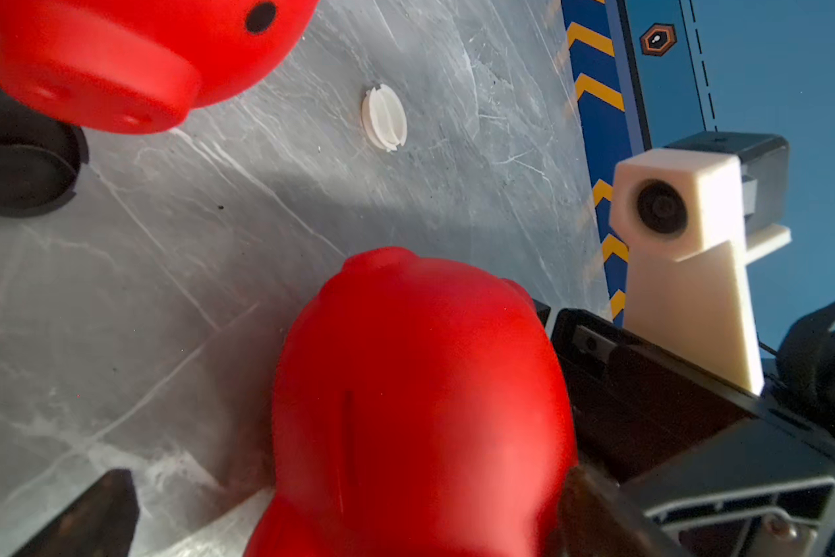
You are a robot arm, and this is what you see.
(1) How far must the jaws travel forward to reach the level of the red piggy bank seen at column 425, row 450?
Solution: Roughly 15 millimeters
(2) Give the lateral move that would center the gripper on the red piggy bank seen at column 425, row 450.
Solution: Right: 18 millimeters
